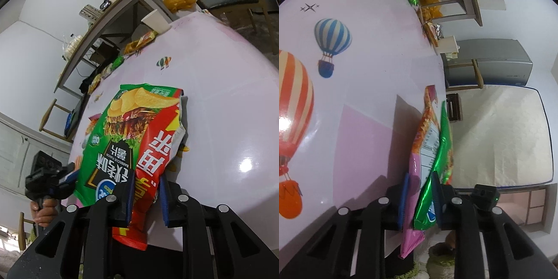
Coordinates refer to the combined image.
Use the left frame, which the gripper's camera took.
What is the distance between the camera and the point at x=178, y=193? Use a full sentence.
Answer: The scene depth at the point at x=178, y=193 is 82 mm.
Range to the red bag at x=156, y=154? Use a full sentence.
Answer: The red bag at x=156, y=154 appears at a camera distance of 112 mm.
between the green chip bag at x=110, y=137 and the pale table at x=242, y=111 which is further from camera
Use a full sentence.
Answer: Of the green chip bag at x=110, y=137 and the pale table at x=242, y=111, the more remote from the camera is the green chip bag.
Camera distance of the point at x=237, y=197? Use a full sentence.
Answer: From where the picture was taken, the point at x=237, y=197 is about 66 mm away.
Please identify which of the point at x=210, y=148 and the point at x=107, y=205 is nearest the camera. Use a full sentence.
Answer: Looking at the point at x=210, y=148 and the point at x=107, y=205, what sits nearer the lens is the point at x=107, y=205.
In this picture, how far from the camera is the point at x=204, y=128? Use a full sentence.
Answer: Looking through the camera, the point at x=204, y=128 is about 109 mm away.
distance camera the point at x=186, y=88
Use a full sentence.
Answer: Judging by eye, the point at x=186, y=88 is 148 mm from the camera.
